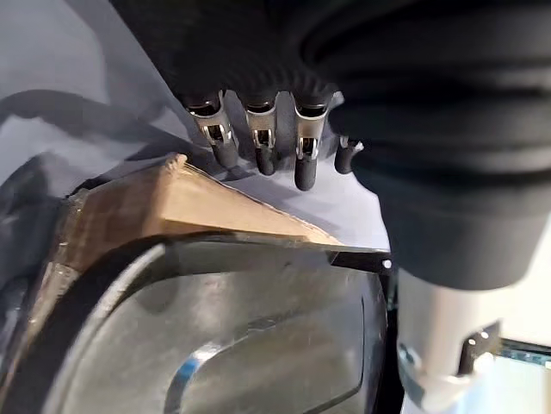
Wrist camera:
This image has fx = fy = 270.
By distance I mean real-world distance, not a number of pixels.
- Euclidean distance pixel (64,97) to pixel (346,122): 7.6 inches.
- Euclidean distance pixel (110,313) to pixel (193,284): 1.3 inches.
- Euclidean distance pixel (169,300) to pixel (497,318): 4.1 inches.
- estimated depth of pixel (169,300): 4.1 inches.
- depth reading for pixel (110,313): 3.3 inches.
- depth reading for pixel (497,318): 2.6 inches.
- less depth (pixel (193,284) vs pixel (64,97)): Pixel (193,284).
